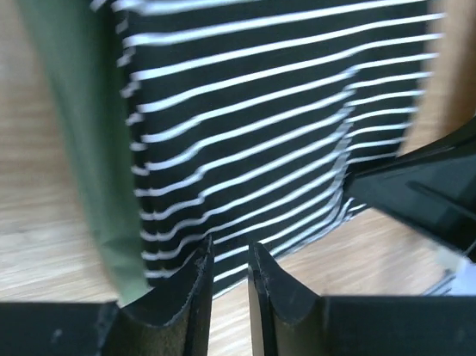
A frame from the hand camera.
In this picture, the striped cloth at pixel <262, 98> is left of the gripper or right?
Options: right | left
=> right
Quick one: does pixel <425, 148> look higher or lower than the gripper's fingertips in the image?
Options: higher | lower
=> higher
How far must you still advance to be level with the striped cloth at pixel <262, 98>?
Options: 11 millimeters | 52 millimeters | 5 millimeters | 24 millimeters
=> 52 millimeters
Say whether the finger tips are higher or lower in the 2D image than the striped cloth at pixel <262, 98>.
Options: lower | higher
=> lower
